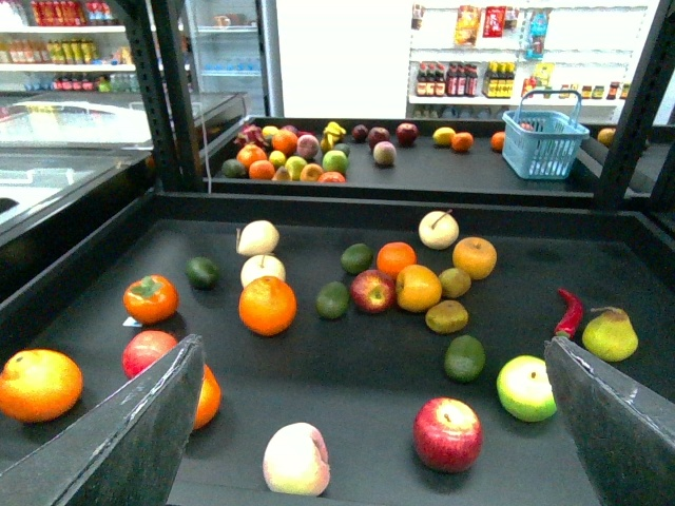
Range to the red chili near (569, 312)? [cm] It's 77.1 centimetres away.
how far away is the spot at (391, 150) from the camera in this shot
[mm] It's roughly 1545 millimetres from the lens.
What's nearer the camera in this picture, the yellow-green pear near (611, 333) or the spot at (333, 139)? The closer one is the yellow-green pear near (611, 333).
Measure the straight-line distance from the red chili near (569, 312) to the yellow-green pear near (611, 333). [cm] It comes to 10.5 centimetres.
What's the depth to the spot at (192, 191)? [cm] About 112.6 centimetres from the camera.
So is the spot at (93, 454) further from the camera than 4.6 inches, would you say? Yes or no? no
